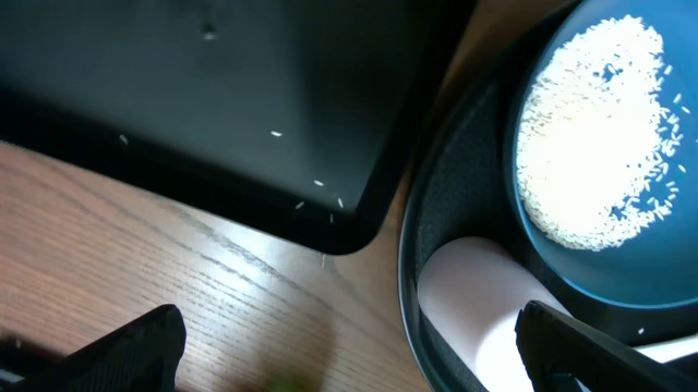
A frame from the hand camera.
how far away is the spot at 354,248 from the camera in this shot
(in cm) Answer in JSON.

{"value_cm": 21.2}

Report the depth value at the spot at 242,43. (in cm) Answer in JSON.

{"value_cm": 21.4}

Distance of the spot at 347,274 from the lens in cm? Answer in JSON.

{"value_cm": 25.3}

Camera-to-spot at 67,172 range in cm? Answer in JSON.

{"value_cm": 22.4}

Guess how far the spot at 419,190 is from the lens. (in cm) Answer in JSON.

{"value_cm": 23.0}

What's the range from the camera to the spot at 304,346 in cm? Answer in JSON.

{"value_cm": 26.2}

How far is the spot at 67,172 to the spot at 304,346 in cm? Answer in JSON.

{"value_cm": 19.8}

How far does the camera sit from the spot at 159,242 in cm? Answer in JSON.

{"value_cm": 23.8}

